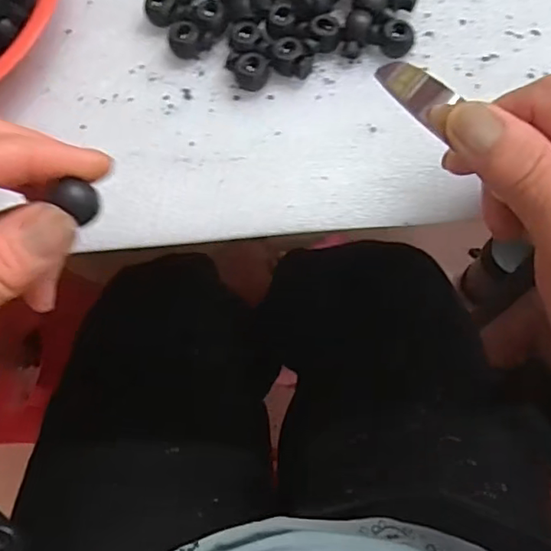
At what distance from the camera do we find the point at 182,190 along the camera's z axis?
273 mm

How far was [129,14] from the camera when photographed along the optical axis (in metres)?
0.309

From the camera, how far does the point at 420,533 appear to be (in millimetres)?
358

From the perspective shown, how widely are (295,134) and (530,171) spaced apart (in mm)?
117

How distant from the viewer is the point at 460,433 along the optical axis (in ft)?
1.326

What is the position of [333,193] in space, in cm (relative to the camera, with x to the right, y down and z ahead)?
(2.7, -3.8, 27.0)

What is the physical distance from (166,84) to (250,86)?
1.77 inches

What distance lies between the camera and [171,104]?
28.7 centimetres

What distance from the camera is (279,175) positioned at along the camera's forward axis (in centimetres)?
27.2

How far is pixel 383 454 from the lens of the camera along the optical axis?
0.428 meters

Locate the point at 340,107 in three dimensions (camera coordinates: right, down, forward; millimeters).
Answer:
(32, -82, 281)

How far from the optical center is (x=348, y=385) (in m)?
0.465

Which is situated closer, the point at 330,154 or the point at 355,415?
the point at 330,154

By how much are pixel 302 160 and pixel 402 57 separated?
7.7 cm

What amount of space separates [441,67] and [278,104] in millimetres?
83

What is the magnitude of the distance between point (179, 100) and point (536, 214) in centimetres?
17.7

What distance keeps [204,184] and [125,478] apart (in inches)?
10.88

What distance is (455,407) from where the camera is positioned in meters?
0.414

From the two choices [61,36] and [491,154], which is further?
[61,36]

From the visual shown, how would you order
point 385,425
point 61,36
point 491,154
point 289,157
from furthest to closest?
1. point 385,425
2. point 61,36
3. point 289,157
4. point 491,154

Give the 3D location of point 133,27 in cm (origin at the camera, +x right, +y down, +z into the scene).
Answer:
(-7.5, -13.1, 30.5)

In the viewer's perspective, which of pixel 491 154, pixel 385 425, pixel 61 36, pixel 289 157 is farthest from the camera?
pixel 385 425

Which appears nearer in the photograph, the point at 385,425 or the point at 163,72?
the point at 163,72
